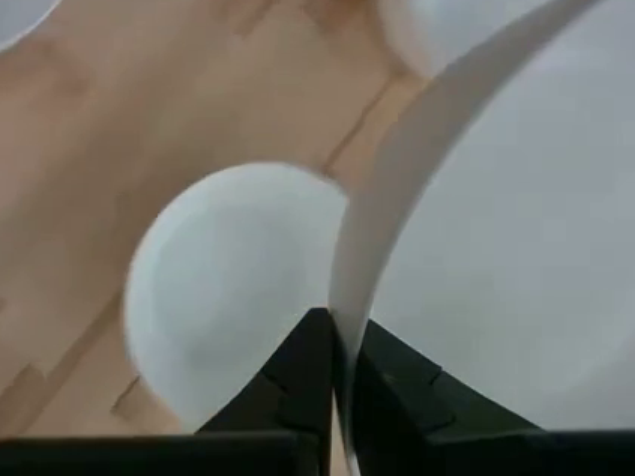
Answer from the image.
**Question:** Tell me the distance from the camera to the spot at pixel [467, 32]. Give it in cm.
**Answer:** 39.4 cm

**Question:** Give the depth of the spot at pixel [92, 153] relative to the camera. Give it in cm.
**Answer:** 27.6 cm

**Question:** What depth would a depth sensor at the camera report for the spot at pixel [364, 167]? Give it in cm.
**Answer:** 37.2 cm

**Question:** Tell me the distance from the camera to the spot at pixel [185, 92]. Give it in cm.
**Answer:** 29.9 cm

**Question:** Depth of the spot at pixel [496, 242] from the viewer? Give it in cm.
**Answer:** 13.6 cm

**Question:** the depth at the spot at pixel [494, 376]? Give it in cm.
**Answer:** 15.0 cm

